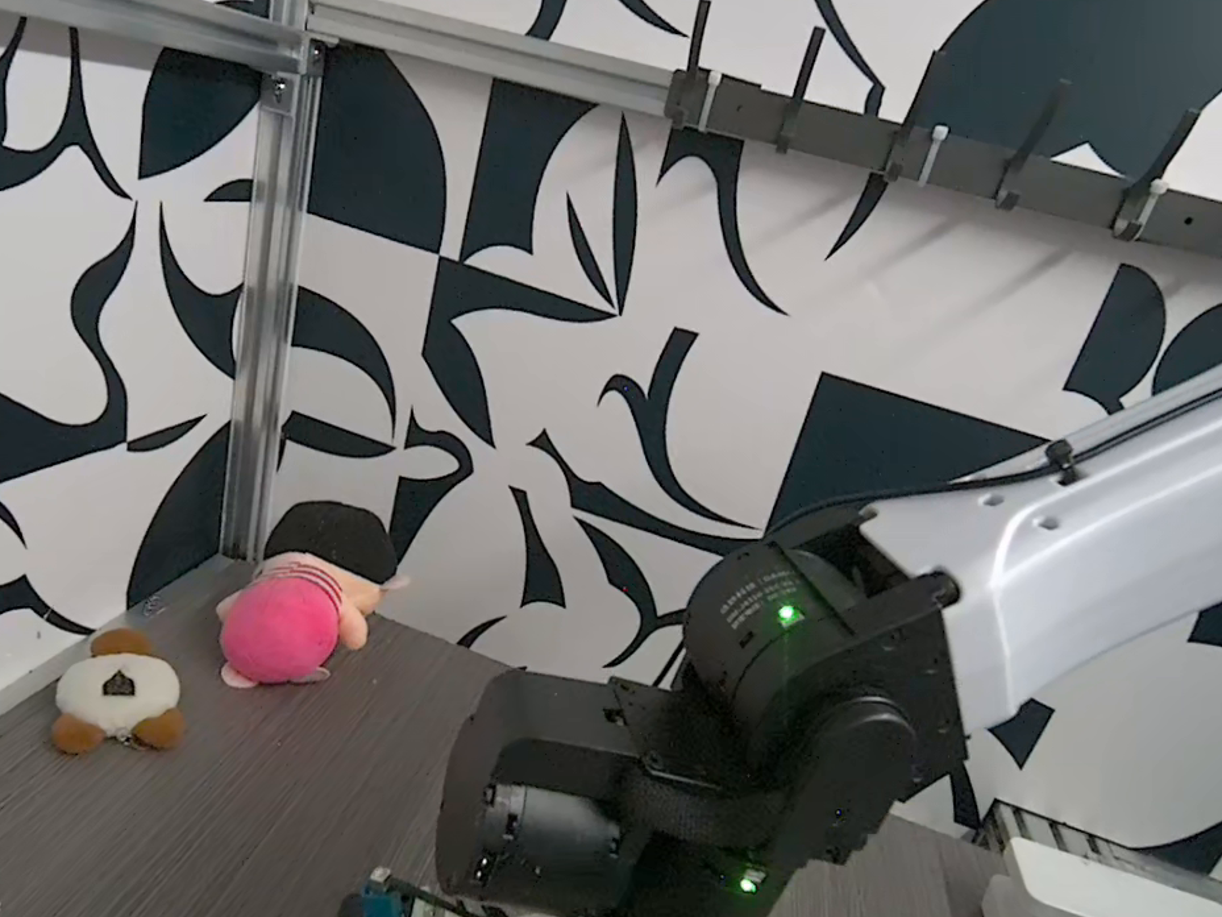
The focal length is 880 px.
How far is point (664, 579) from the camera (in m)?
0.792
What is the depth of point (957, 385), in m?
0.671
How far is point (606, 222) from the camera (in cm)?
71.0
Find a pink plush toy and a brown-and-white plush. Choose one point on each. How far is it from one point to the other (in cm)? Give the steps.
Pink plush toy: at (304, 605), depth: about 67.1 cm
Brown-and-white plush: at (120, 688), depth: about 58.8 cm
Difference across the image: about 11.5 cm
Depth difference = 67.1 - 58.8 = 8.3 cm
Straight-line distance = sqrt(difference across the image^2 + depth difference^2) = sqrt(11.5^2 + 8.3^2) = 14.2 cm
